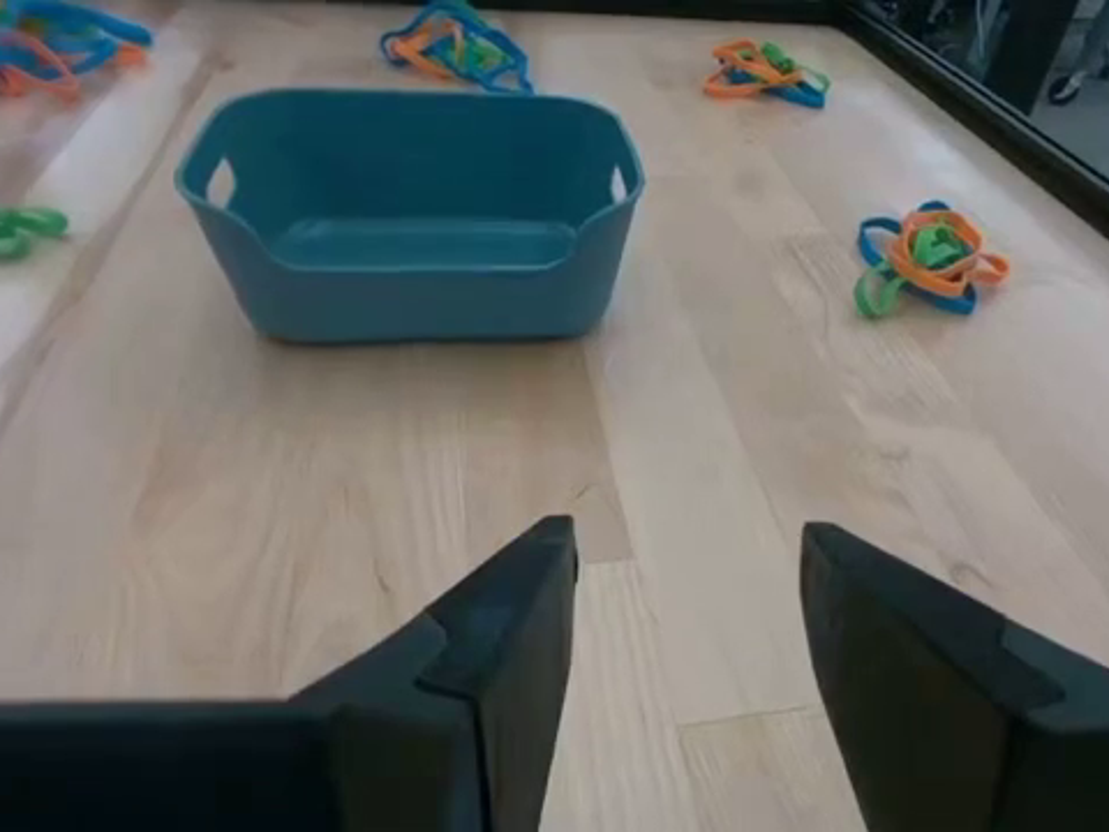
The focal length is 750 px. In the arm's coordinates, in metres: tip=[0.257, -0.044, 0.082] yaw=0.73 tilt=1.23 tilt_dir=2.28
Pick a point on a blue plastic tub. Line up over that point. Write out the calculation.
Blue plastic tub: pixel (423, 218)
Where the gripper would land: (652, 812)
Gap right in the image ≈ -0.097 m
Gap up in the image ≈ 0.244 m
Image right, in the arm's axes = (cos(yaw), sin(yaw)) = (cos(0.73), sin(0.73)) = (0.745, 0.667)
Image up, in the arm's axes = (-sin(yaw), cos(yaw)) = (-0.667, 0.745)
Move = gap right × image right + gap up × image up = -0.097 × (0.745, 0.667) + 0.244 × (-0.667, 0.745) = (-0.235, 0.117) m
Target = tip + move = (0.257, -0.044) + (-0.235, 0.117) = (0.022, 0.073) m
Length of the move = √((-0.235)² + 0.117²) = 0.263 m
Lined up before the move (within 0.02 m)? 0.263 ≥ 0.02, so no
